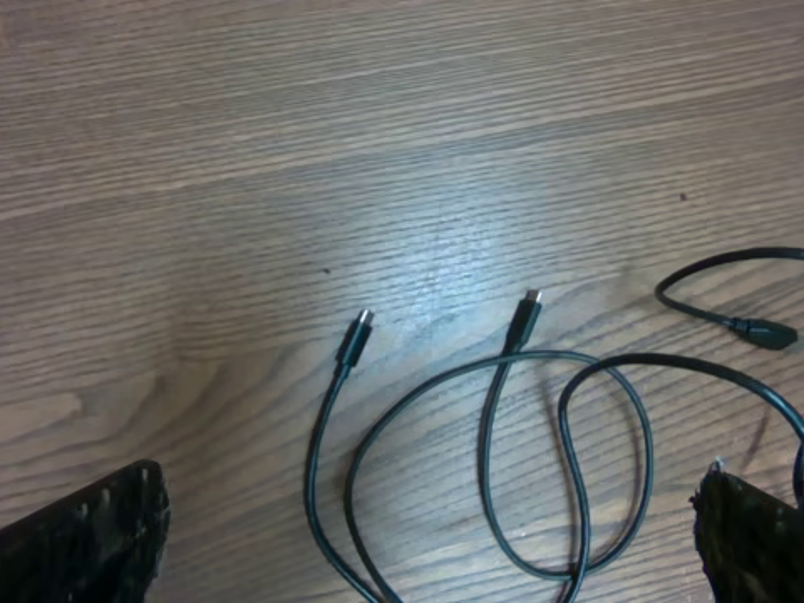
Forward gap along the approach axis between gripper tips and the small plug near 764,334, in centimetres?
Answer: Approximately 19.5 centimetres.
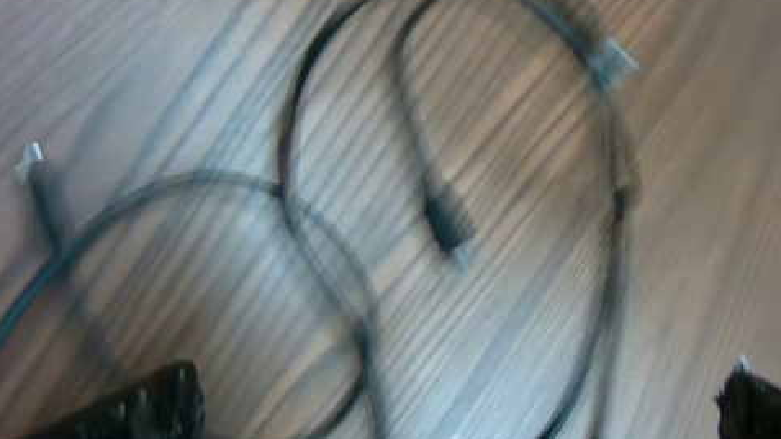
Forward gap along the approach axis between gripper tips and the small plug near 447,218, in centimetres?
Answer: Approximately 15.2 centimetres.
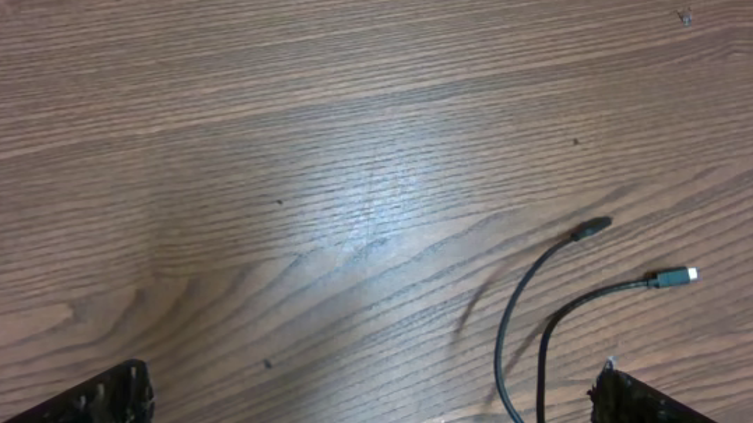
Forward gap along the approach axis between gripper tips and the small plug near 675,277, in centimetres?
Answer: Approximately 20.4 centimetres.
